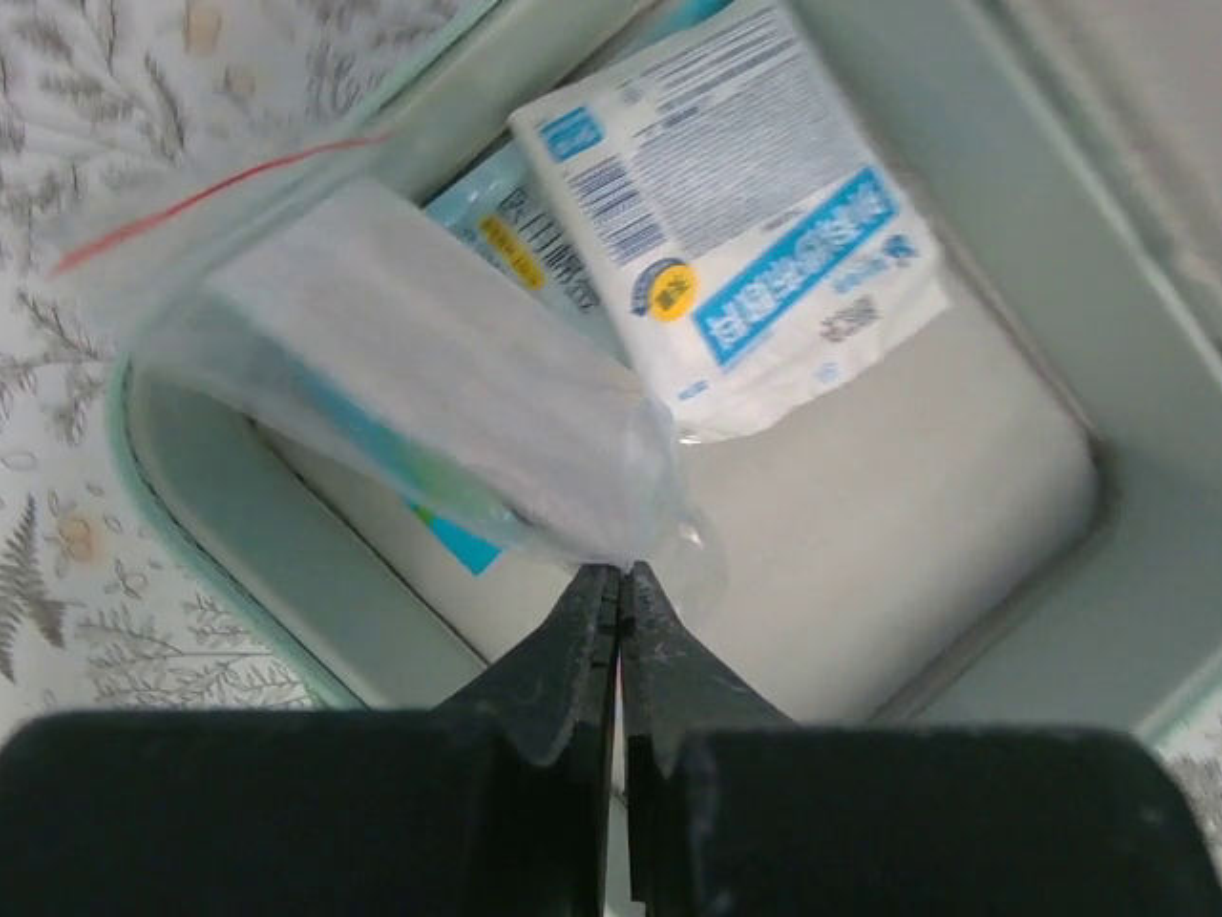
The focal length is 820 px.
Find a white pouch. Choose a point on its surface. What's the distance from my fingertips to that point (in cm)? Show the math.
Where the fingertips would meet: pixel (616, 571), depth ≈ 14.9 cm
White pouch: pixel (751, 234), depth ≈ 22.8 cm
Ahead = object depth − fingertip depth = 22.8 − 14.9 = 7.9 cm
Right of the fingertips ≈ 3.6 cm
Down from the fingertips ≈ -8.4 cm
Straight-line distance = √(ahead² + right² + down²) = √(7.9² + 3.6² + (-8.4)²) = 12.1 cm
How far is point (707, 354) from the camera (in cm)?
22.7
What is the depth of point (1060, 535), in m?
0.289
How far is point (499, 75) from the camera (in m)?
0.199
